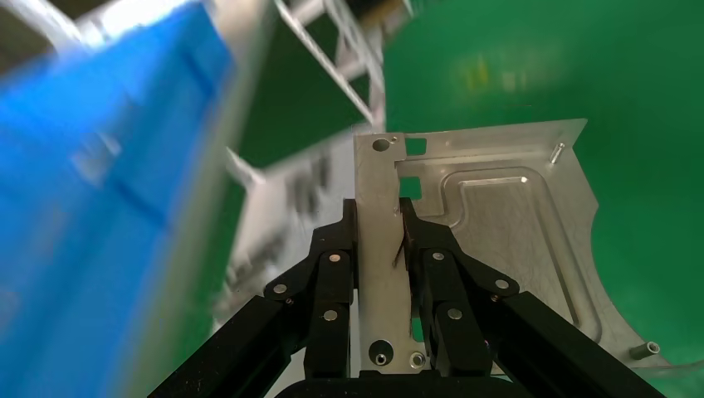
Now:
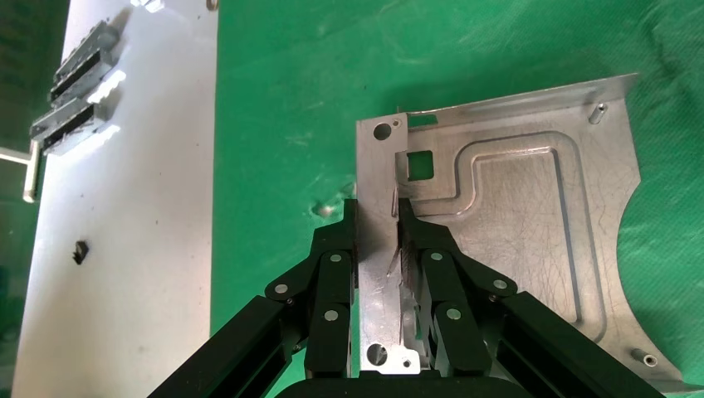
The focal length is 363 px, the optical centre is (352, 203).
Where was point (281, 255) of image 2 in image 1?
out of view
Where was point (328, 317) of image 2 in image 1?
on the gripper
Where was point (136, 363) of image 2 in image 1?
out of view
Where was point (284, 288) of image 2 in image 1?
on the gripper
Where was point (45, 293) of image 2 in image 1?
out of view
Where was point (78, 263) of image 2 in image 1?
out of view
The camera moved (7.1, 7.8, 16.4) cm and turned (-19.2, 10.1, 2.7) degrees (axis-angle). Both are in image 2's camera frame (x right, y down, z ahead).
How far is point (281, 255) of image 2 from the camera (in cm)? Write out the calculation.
In image 1: out of view, so can't triangulate
Depth ~ 19.8 cm
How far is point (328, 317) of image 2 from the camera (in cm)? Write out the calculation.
In image 1: it moves with the camera, so can't triangulate
Depth ~ 9.7 cm
